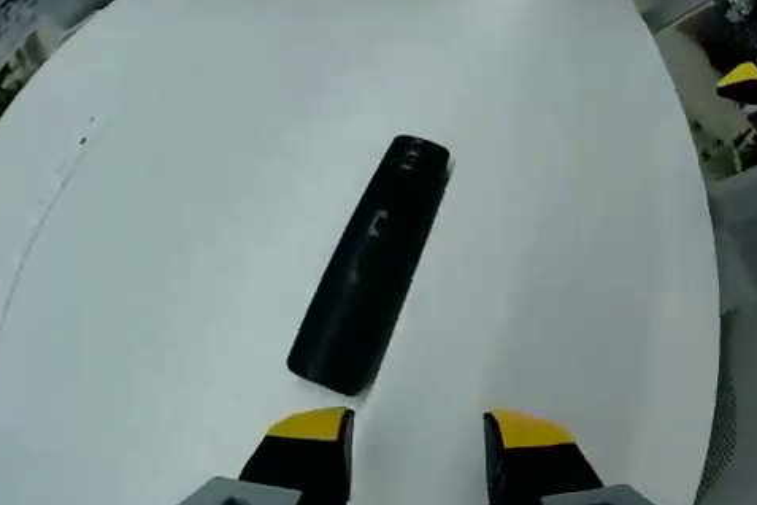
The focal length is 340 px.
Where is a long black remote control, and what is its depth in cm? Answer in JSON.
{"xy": [345, 334], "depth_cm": 15.9}
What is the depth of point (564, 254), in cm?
21.0
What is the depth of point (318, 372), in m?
0.150
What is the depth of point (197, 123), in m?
0.218
